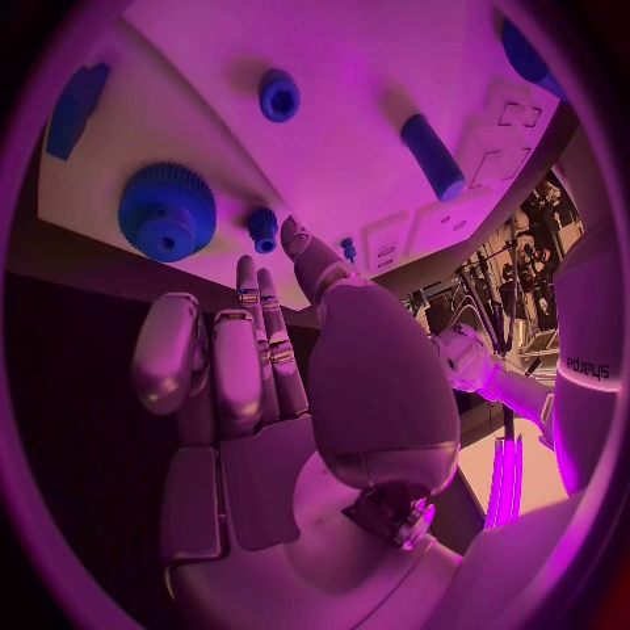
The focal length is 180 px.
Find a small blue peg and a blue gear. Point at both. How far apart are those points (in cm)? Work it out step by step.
Small blue peg: at (263, 230), depth ≈ 11.3 cm
Blue gear: at (167, 211), depth ≈ 7.0 cm
Gap in the image plane ≈ 4.4 cm
Depth gap = 11.3 - 7.0 = 4.3 cm
Total distance = √(gap in the image plane² + depth gap²) = √(4.4² + 4.3²) = 6.2 cm
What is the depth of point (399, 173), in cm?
10.9
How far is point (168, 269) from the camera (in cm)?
13.9
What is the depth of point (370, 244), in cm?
19.7
